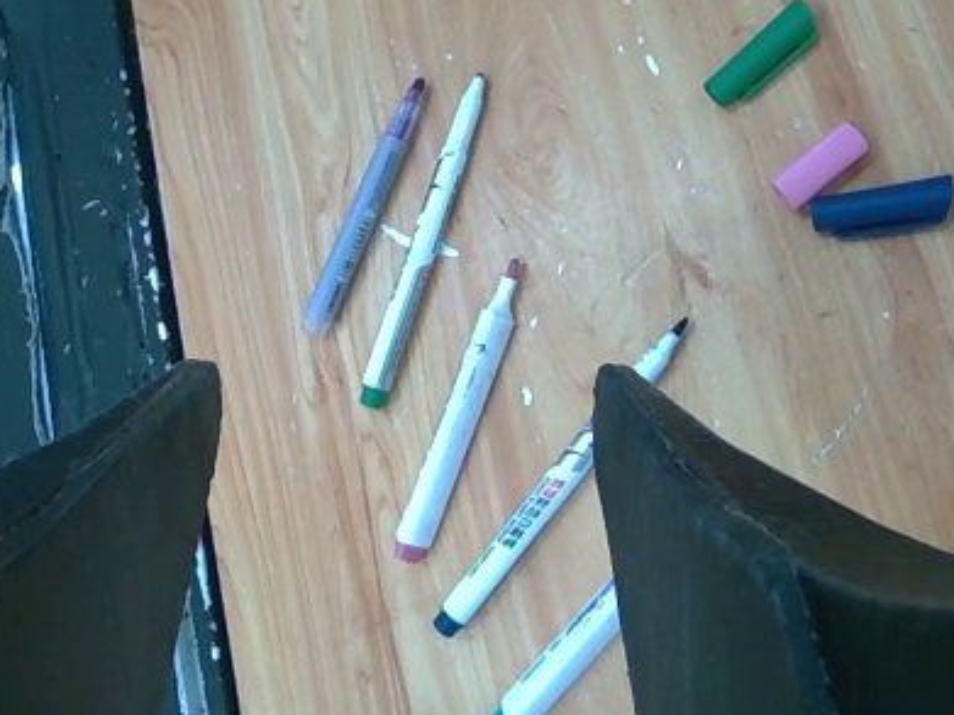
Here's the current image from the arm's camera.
### Check the distance from my fingertips to the marker @ (491, 333).
roughly 0.186 m

### Check the distance from my fingertips to the pink cap @ (838, 150).
roughly 0.207 m

### Check the distance from my fingertips to the navy cap @ (903, 208).
roughly 0.208 m

